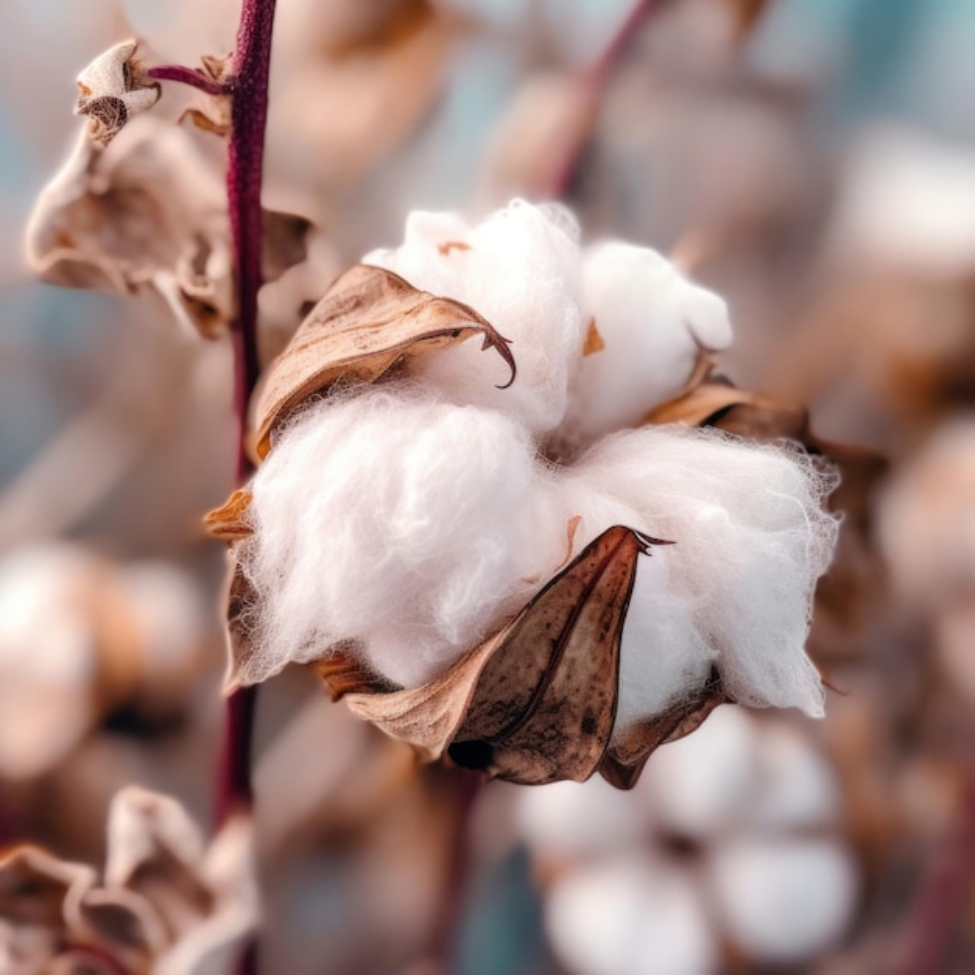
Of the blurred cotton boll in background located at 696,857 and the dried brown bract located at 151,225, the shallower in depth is the dried brown bract.
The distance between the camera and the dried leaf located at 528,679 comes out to 8.1 in.
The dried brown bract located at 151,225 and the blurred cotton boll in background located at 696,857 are 7.3 in apart.
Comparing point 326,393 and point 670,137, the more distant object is point 670,137.
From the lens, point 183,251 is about 10.2 in away.
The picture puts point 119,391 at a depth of 15.4 in.
